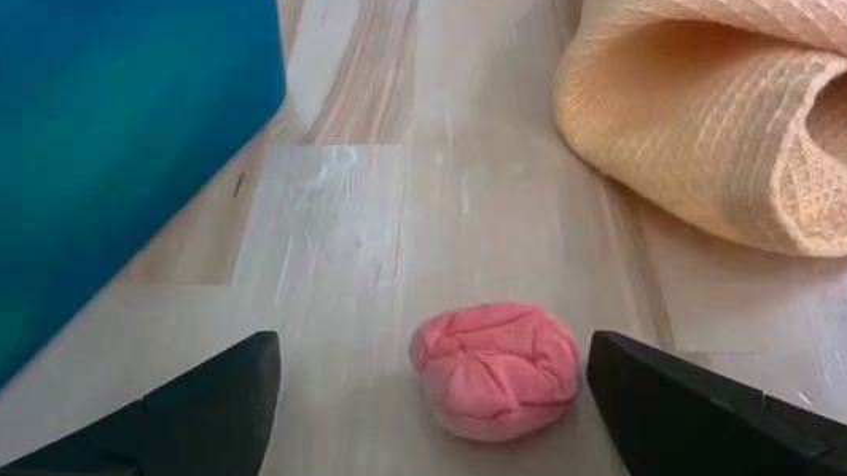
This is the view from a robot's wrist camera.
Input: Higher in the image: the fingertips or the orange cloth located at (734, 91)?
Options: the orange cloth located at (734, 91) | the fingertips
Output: the orange cloth located at (734, 91)
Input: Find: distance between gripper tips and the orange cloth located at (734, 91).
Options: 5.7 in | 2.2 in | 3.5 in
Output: 3.5 in
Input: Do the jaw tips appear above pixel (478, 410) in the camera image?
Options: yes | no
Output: yes
